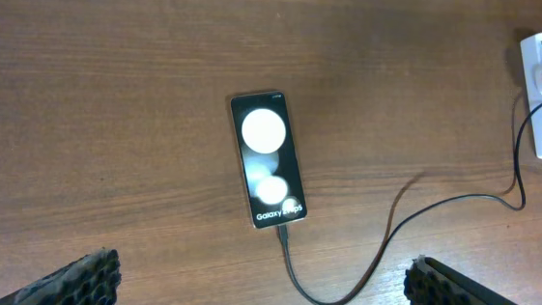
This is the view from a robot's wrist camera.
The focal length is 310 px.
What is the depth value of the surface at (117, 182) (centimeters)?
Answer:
35.5cm.
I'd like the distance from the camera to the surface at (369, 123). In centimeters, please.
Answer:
44.7cm.
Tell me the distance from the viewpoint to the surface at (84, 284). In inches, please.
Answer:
3.0in.
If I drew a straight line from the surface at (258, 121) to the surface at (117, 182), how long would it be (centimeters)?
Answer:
18.1cm.
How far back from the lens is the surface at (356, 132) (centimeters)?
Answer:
44.0cm.
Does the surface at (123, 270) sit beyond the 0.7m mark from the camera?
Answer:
No.
